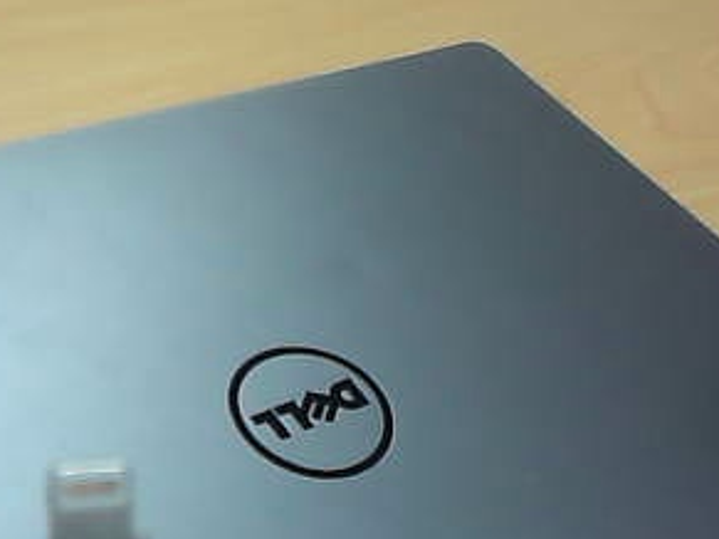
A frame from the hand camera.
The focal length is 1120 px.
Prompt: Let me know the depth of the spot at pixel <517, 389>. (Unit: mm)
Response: Roughly 290 millimetres

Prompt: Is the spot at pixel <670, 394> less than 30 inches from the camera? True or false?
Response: True

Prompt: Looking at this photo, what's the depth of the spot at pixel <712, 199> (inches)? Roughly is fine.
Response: Roughly 17 inches

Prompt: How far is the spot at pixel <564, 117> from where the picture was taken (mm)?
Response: Roughly 392 millimetres

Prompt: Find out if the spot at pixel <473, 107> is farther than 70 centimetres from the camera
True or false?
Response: False

